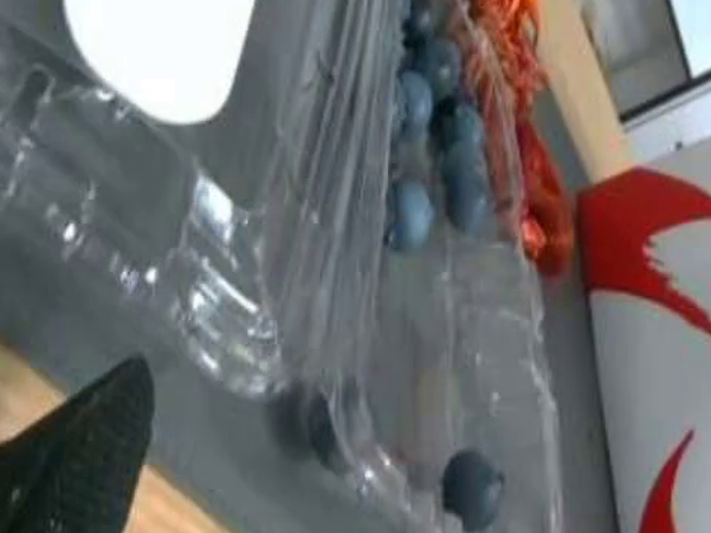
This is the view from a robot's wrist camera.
How far is the spot at pixel (541, 123) from where the picture was taken? Tell me briefly.
=> Roughly 51.6 cm.
how far away is the spot at pixel (101, 230) from the spot at pixel (507, 110)
Tell me briefly.
=> roughly 24.6 cm
Compute the depth of the spot at pixel (92, 163) in camera coordinates. Tell me briefly.
=> Around 15.4 cm.
How far back from the lens is the spot at pixel (507, 110)? Tell me briefly.
=> Roughly 35.6 cm.
In terms of distance to the camera, which is greater: the spot at pixel (350, 530) or the spot at pixel (109, 195)? Answer in a sentence.
=> I'd go with the spot at pixel (350, 530).
